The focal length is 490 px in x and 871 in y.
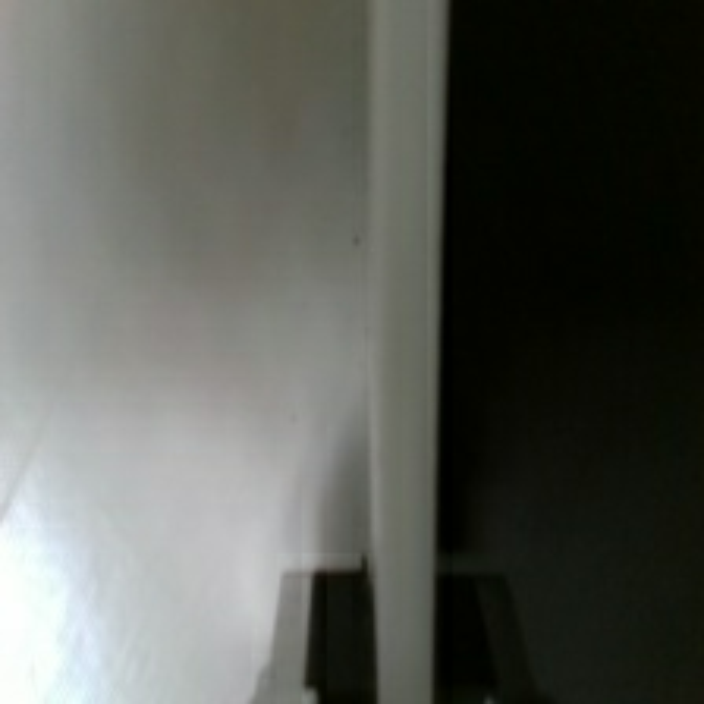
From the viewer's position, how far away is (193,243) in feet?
0.351
